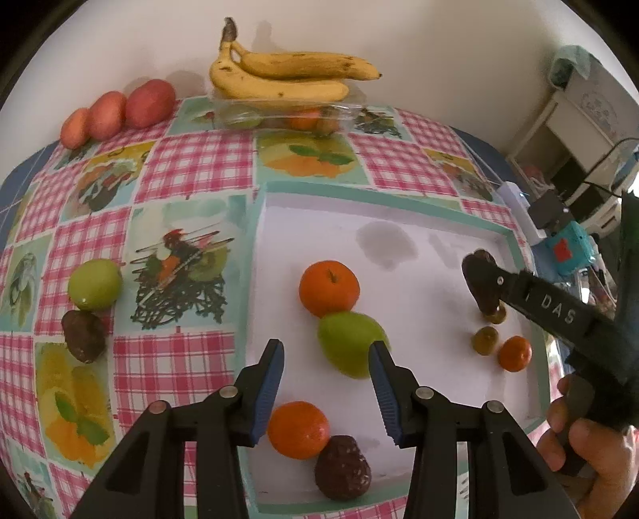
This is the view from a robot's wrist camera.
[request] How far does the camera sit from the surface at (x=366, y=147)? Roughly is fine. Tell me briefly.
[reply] The depth is 275 mm.
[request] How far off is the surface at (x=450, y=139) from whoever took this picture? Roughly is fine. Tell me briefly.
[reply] I'd say 362 mm.
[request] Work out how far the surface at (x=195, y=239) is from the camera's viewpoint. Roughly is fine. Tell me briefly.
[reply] It's about 181 mm away.
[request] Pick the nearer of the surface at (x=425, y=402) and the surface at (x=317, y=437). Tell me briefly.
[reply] I'd say the surface at (x=425, y=402).
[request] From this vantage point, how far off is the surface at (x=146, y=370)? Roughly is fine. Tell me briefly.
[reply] Around 132 mm.
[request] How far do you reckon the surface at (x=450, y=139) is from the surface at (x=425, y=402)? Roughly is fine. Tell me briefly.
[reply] My estimate is 471 mm.
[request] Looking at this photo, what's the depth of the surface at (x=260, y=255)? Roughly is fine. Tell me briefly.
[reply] Maybe 182 mm.
